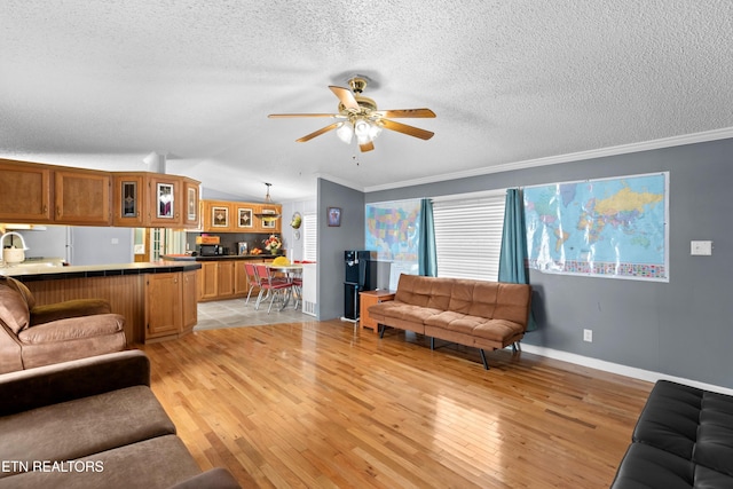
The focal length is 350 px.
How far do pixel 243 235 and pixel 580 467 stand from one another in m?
7.97

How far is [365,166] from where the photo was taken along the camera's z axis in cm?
503

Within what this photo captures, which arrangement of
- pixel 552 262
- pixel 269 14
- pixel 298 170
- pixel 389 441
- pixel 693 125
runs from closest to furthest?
pixel 269 14 → pixel 389 441 → pixel 693 125 → pixel 552 262 → pixel 298 170

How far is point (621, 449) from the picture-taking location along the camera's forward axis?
2.20 meters

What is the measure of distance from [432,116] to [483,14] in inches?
23.5

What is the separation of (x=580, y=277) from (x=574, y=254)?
10.0 inches

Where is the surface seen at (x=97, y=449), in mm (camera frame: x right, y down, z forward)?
(-1040, 794, 1339)

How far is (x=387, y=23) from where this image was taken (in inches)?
77.7

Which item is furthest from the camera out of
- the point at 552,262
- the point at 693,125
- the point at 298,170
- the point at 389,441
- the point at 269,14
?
the point at 298,170

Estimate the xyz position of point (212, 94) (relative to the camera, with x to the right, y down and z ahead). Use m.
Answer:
(-1.29, -1.26, 2.90)

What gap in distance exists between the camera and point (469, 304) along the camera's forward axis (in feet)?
14.2

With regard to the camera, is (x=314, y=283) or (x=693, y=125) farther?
(x=314, y=283)

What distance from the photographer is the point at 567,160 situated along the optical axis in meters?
3.85

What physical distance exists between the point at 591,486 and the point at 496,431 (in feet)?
2.04

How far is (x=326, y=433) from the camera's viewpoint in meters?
2.36

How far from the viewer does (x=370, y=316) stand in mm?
4891

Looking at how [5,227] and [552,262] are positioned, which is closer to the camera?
[552,262]

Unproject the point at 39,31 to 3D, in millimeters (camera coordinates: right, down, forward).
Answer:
(-1873, -1220, 1980)

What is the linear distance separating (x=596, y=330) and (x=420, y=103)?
297cm

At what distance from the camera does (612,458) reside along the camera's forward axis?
2.10 meters

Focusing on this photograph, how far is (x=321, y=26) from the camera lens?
6.64 ft

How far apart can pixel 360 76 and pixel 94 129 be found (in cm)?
292
